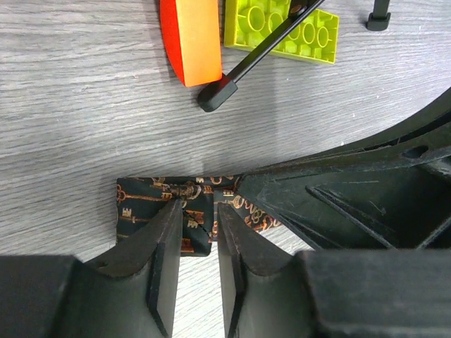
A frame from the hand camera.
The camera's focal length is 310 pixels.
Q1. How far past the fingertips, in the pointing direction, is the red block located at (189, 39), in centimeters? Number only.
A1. 5.7

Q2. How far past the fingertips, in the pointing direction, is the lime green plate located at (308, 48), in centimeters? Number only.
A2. 11.6

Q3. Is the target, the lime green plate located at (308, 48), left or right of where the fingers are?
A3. right

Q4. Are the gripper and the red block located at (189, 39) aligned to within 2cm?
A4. No.

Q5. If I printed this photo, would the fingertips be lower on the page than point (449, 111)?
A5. Yes.

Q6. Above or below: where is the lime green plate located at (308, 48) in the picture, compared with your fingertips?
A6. Above.

